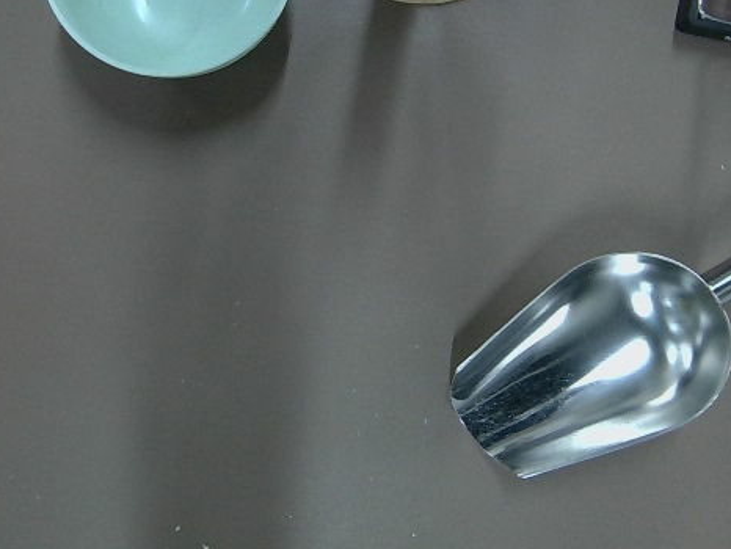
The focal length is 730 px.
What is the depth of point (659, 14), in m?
0.421
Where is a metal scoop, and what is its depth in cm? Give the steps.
Location: (598, 364)
Edges: (626, 253), (684, 424)
Apparent size = √((684 − 626)² + (424 − 253)²) = 181 px
Real size ≈ 9.2 cm
Distance = focal length × real size ÷ apparent size = 730 × 9.2 ÷ 181 = 37.1 cm
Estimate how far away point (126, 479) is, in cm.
41.1
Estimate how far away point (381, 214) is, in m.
0.417
